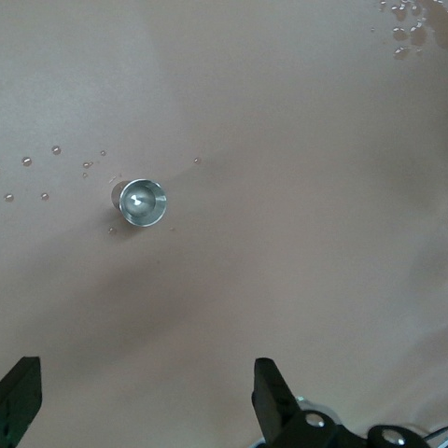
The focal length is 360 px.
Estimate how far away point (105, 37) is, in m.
0.44
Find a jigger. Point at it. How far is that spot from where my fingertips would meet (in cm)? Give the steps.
Where the fingertips would meet: at (149, 364), depth ≈ 16.4 cm
Jigger: at (142, 202), depth ≈ 37.2 cm
Ahead = object depth - fingertip depth = 37.2 - 16.4 = 20.8 cm
Right of the fingertips ≈ -2.0 cm
Down from the fingertips ≈ -8.9 cm
Total distance = √(ahead² + right² + down²) = √(20.8² + (-2.0)² + (-8.9)²) = 22.7 cm
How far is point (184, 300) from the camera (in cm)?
51.4
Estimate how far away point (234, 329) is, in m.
0.54
